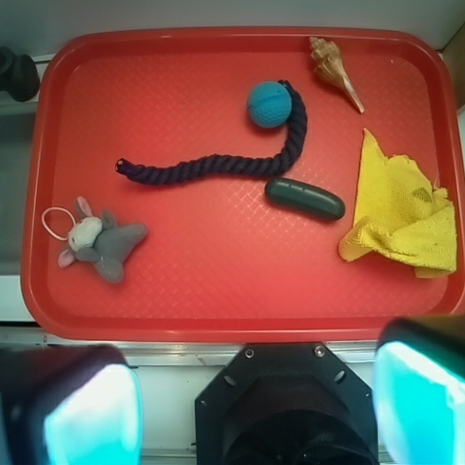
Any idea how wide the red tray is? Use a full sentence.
The width across the red tray works out to 0.400 m.
